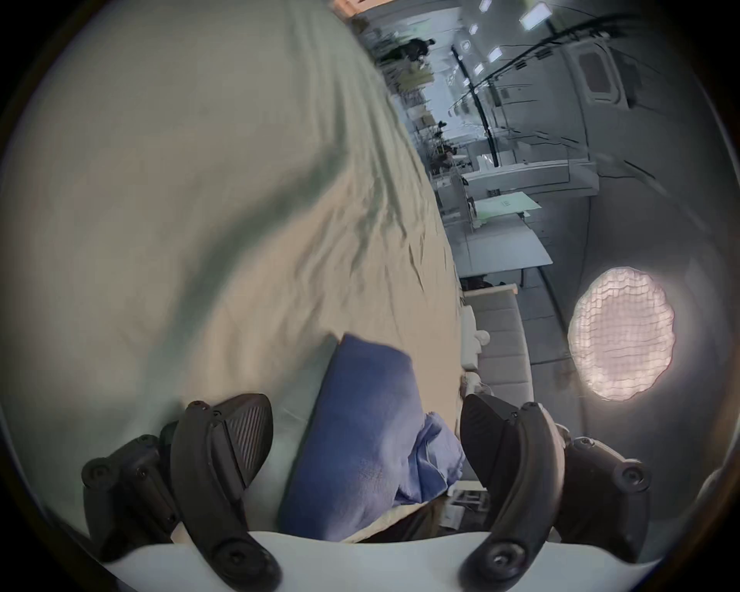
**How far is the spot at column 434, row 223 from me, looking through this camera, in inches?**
26.5 inches

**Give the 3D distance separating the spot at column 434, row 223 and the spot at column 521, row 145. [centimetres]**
755.1 centimetres

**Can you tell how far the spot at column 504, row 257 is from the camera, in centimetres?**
286.5 centimetres

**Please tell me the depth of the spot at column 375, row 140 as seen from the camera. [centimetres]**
26.8 centimetres

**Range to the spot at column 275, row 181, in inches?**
4.2 inches

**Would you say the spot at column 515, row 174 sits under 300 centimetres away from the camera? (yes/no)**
No

